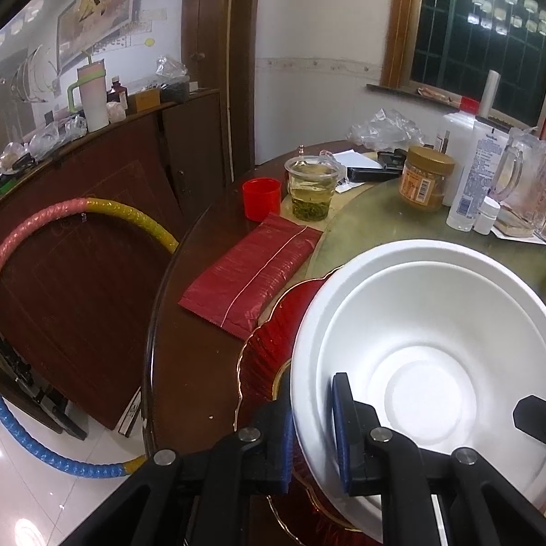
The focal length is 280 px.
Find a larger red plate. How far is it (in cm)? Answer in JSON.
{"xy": [272, 337], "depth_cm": 15.9}
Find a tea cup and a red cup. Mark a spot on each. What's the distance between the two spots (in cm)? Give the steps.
Tea cup: pixel (311, 191), depth ≈ 33.6 cm
Red cup: pixel (262, 198), depth ≈ 33.6 cm
Offset in the image plane ≈ 6.4 cm
Depth offset = 33.6 - 33.6 = 0.0 cm
Total distance = √(offset in the image plane² + depth offset²) = √(6.4² + 0.0²) = 6.4 cm
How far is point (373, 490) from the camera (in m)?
0.06
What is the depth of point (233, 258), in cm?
28.3
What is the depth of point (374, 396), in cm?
14.3
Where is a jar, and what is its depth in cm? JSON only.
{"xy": [425, 180], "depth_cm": 32.6}
